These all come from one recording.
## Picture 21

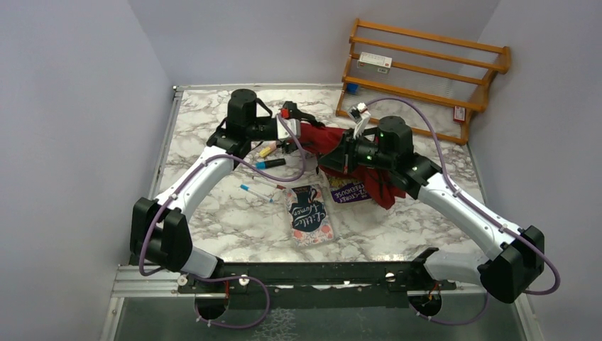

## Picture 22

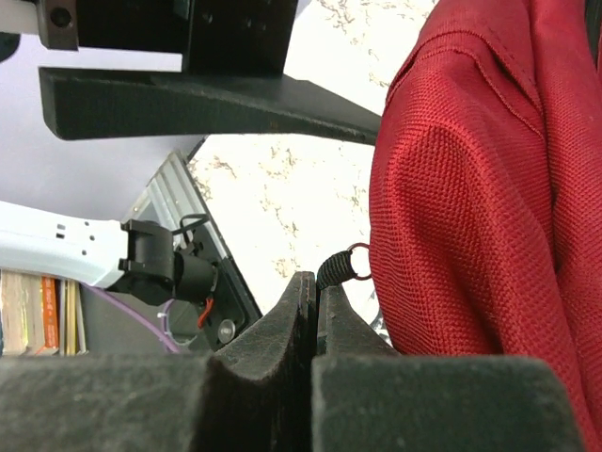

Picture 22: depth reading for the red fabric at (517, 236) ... 8.2 cm
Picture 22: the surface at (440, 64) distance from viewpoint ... 10.7 cm
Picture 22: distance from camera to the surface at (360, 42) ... 53.8 cm
